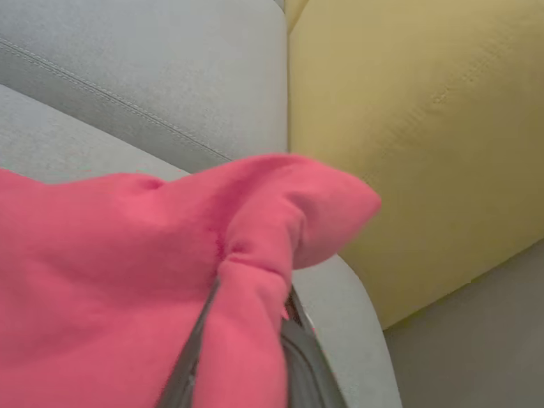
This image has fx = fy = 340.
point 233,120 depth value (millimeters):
532
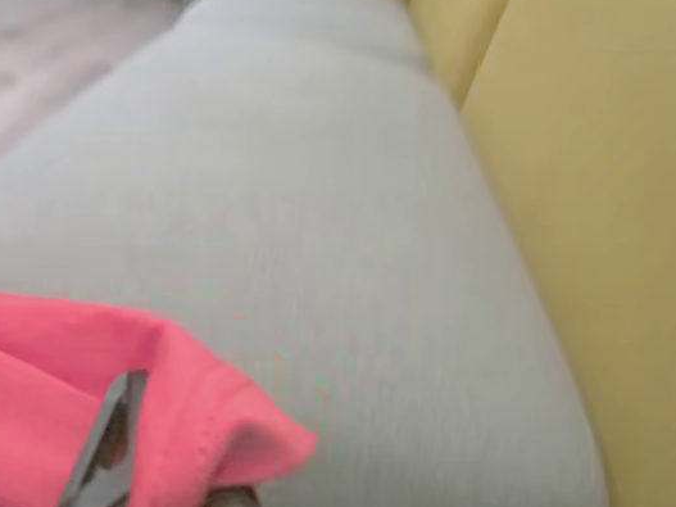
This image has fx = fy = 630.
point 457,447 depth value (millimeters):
417
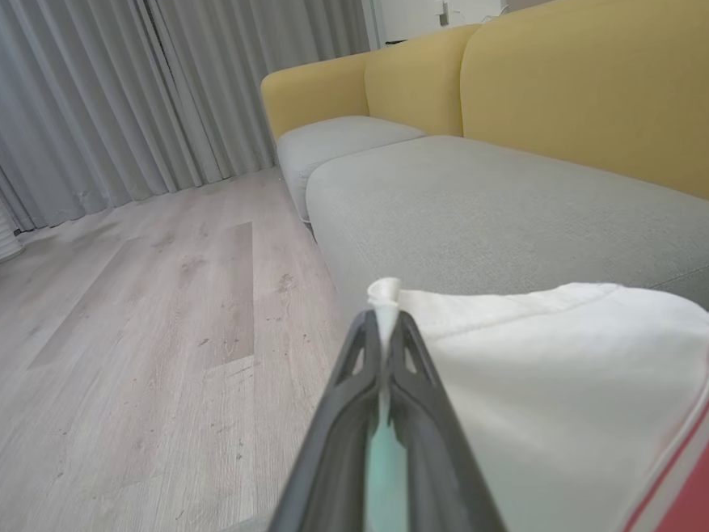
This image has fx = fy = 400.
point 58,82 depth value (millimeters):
2858
